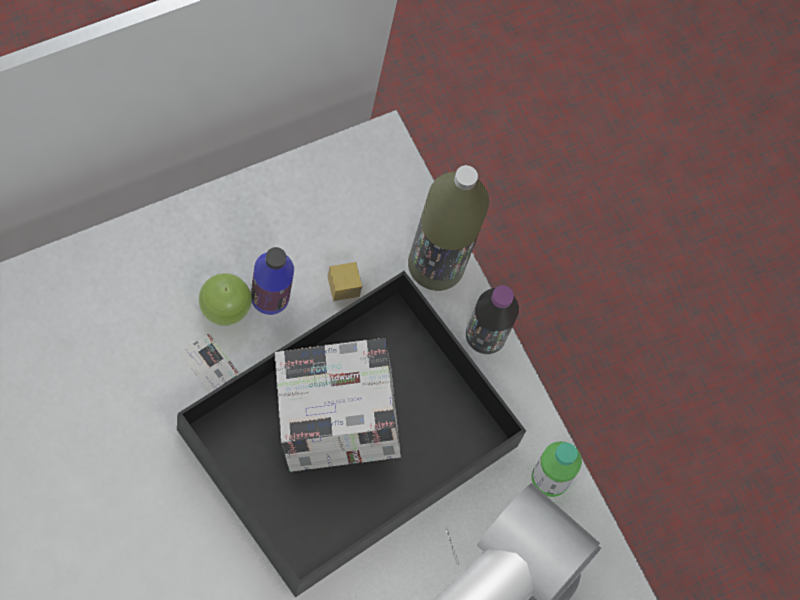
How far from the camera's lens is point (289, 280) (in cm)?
289.3

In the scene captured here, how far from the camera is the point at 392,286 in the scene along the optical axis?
9.747 ft

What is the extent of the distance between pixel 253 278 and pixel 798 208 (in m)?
1.462

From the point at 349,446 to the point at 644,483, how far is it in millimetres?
1053

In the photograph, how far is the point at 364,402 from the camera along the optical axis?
2.803 meters

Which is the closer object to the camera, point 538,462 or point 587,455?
point 538,462

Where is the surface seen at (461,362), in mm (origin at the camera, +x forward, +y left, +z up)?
(2947, -90, -92)

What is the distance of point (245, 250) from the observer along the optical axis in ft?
9.905

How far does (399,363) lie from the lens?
117.18 inches

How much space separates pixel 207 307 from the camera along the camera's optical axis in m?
2.918

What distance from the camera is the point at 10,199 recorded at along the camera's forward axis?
2973 millimetres

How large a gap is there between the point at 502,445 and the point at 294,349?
33.4 centimetres

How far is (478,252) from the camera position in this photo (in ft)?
12.631

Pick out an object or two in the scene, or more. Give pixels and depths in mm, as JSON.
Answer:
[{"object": "bottle", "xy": [272, 281], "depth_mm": 2881}, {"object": "card", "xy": [209, 362], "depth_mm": 2944}]

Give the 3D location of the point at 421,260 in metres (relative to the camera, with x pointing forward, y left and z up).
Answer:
(2.961, -0.032, 0.058)

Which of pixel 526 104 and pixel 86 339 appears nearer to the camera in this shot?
pixel 86 339

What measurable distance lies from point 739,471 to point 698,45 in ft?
2.971
